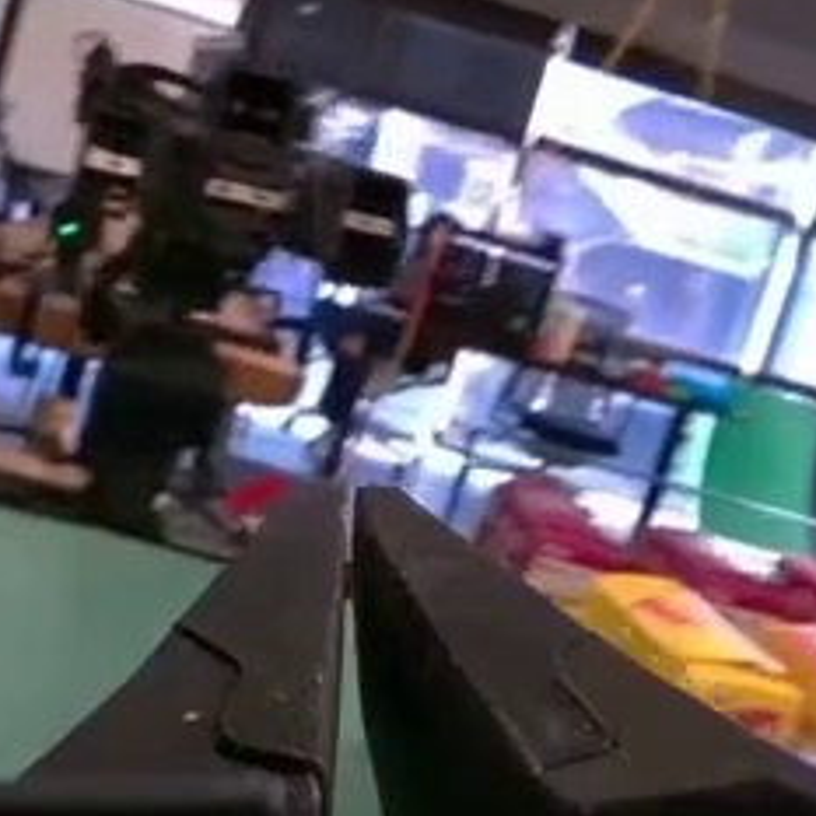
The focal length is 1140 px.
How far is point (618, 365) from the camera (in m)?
4.524
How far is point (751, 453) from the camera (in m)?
4.482
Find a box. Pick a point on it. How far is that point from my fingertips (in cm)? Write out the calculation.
Where the fingertips would meet: pixel (371, 548), depth ~ 10.9 cm
Box: pixel (642, 611), depth ~ 36.8 cm
Ahead = object depth - fingertip depth = 36.8 - 10.9 = 25.9 cm
Right of the fingertips ~ 11.3 cm
Down from the fingertips ~ 6.5 cm
Total distance = sqrt(ahead**2 + right**2 + down**2) = sqrt(25.9**2 + 11.3**2 + 6.5**2) = 29.0 cm
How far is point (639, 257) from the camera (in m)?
4.672
